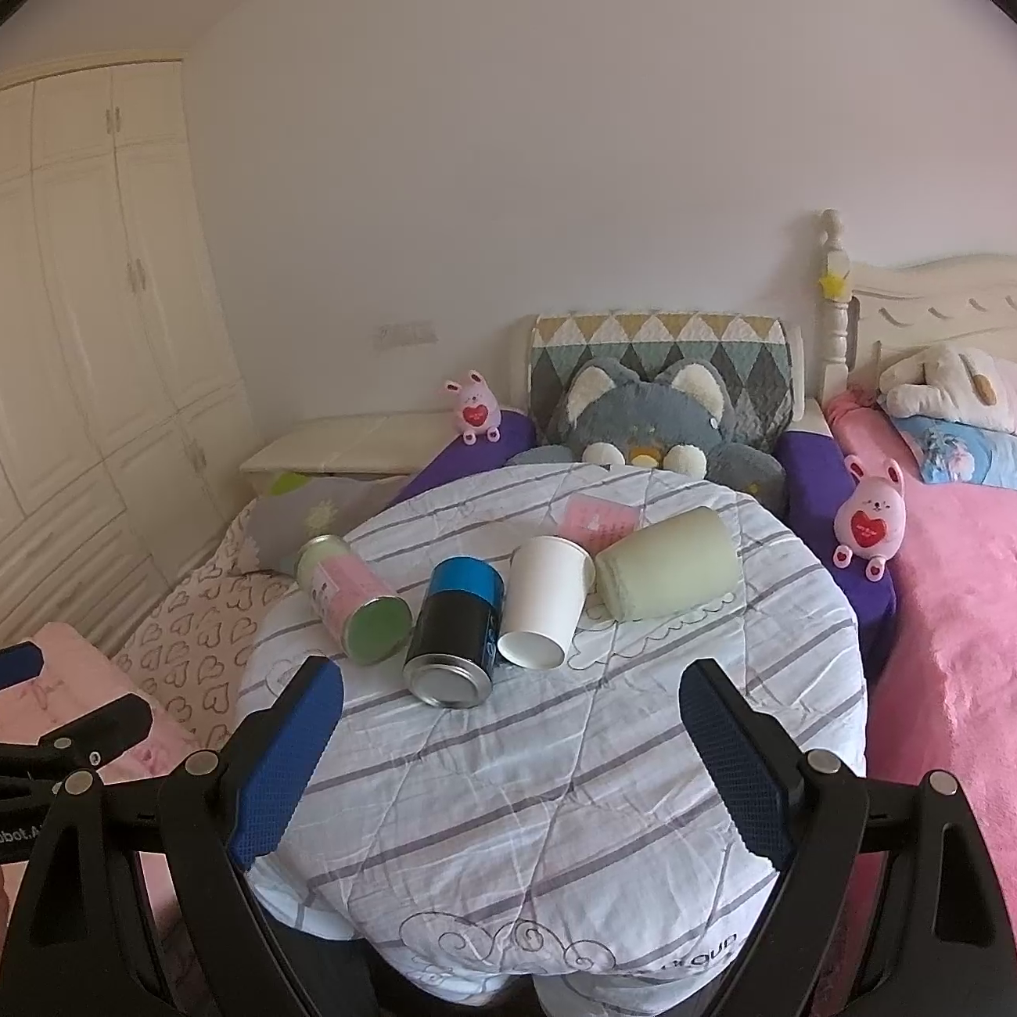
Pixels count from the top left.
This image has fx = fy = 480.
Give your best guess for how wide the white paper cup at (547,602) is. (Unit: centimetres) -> About 6.1cm
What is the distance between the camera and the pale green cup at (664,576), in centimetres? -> About 36.2cm
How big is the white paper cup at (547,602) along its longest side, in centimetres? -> About 10.6cm
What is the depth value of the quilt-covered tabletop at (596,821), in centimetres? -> About 25.3cm
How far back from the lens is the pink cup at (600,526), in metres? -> About 0.432m
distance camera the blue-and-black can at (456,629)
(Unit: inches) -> About 13.3in
